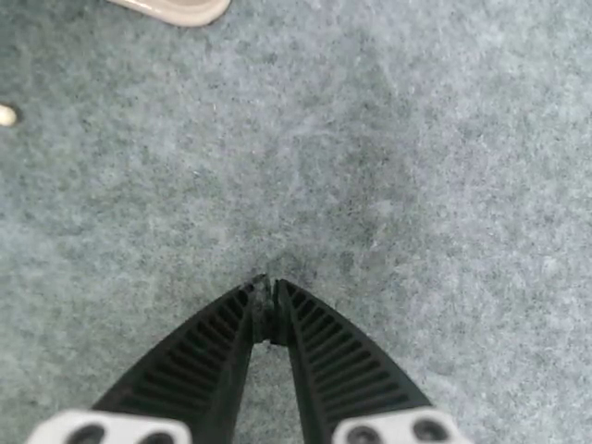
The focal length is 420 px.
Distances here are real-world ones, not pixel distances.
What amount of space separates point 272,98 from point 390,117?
4.9 centimetres

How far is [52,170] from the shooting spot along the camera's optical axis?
0.129 meters

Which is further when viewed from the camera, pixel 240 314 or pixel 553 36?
pixel 553 36

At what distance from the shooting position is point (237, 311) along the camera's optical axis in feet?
0.378

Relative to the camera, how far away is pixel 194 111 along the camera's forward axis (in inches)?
5.74

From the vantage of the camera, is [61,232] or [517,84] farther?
[517,84]

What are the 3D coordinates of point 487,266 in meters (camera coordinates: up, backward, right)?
(-0.019, -0.179, 0.078)

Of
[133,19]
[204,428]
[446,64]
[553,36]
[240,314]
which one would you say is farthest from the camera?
[553,36]

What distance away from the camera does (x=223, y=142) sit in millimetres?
148

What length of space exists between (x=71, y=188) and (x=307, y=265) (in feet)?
0.265

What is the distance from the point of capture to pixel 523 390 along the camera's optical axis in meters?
0.178

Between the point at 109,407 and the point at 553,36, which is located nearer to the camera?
the point at 109,407

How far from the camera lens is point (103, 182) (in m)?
0.133

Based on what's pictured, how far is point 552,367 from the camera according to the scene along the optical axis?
0.184 meters

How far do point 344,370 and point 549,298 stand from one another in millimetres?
140

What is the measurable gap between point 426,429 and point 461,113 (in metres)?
0.145

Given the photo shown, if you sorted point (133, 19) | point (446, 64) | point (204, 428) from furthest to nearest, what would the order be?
point (446, 64) → point (133, 19) → point (204, 428)

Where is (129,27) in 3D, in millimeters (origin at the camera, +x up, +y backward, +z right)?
(66, -142, -59)

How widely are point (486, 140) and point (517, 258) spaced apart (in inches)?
2.12

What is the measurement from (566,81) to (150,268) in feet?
0.685

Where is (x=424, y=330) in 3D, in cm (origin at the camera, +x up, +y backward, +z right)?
(-4.3, -16.5, 4.7)

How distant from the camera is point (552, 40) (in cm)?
20.5

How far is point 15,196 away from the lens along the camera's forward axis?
0.409ft
